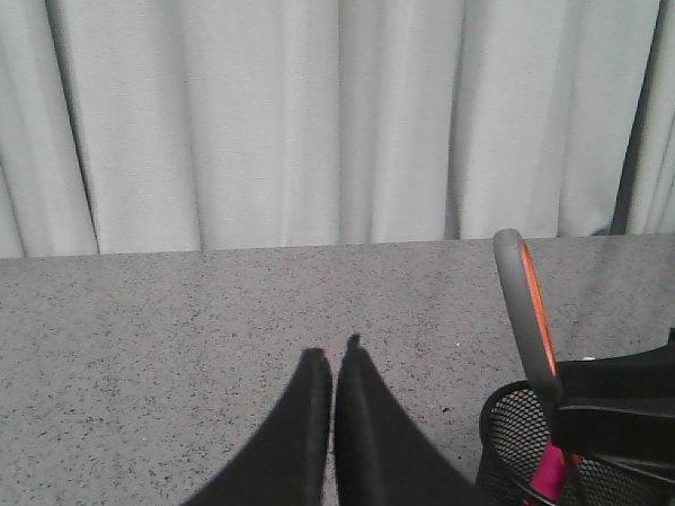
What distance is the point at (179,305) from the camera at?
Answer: ~0.521 meters.
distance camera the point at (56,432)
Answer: ~0.385 meters.
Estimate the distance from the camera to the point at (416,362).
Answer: ~0.474 meters.
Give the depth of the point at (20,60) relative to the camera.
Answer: ~0.486 meters.
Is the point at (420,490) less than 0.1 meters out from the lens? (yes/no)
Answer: Yes.
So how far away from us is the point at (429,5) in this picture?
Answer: ~0.549 meters.
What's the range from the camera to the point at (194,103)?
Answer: ~0.567 meters.
